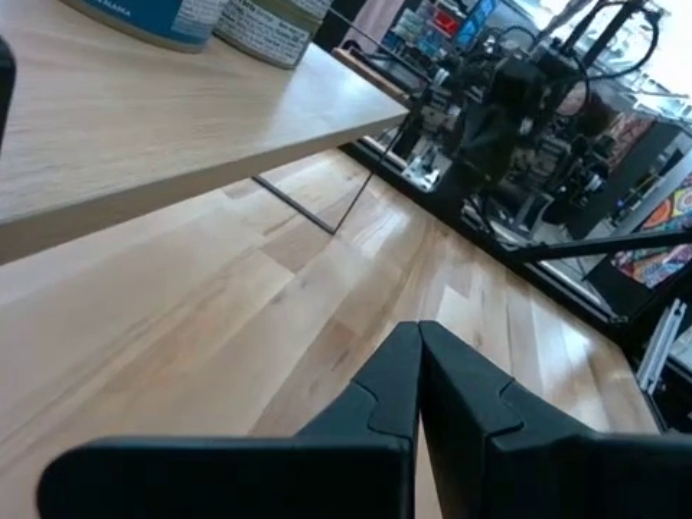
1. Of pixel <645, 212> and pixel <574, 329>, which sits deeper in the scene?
Pixel <645, 212>
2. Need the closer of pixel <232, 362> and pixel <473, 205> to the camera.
Pixel <232, 362>
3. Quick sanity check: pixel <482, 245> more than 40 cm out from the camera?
Yes
